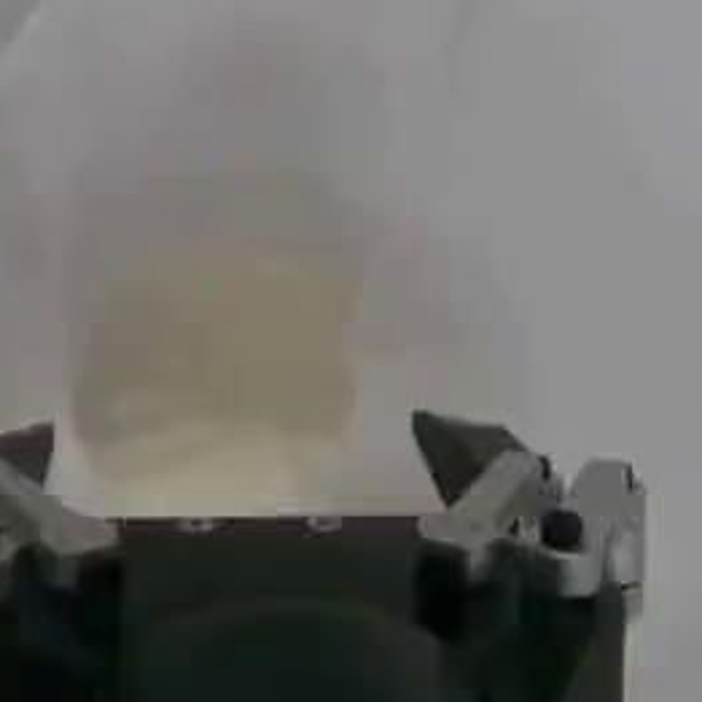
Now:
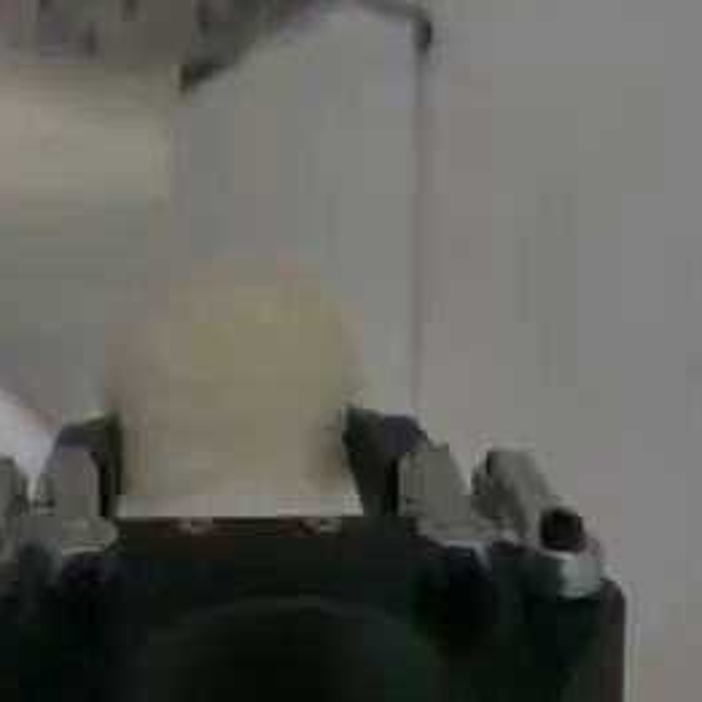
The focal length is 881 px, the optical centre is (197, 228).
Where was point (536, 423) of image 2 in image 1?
out of view
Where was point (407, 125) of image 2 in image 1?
out of view
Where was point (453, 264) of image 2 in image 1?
out of view
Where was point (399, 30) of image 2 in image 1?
out of view
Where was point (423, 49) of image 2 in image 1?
out of view
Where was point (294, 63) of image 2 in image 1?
out of view
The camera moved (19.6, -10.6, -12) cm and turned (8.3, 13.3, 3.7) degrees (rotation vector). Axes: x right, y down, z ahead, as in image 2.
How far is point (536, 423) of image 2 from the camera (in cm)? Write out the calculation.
In image 1: out of view, so can't triangulate
Depth ≈ 60.2 cm
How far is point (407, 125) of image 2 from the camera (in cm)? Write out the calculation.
In image 1: out of view, so can't triangulate
Depth ≈ 58.8 cm
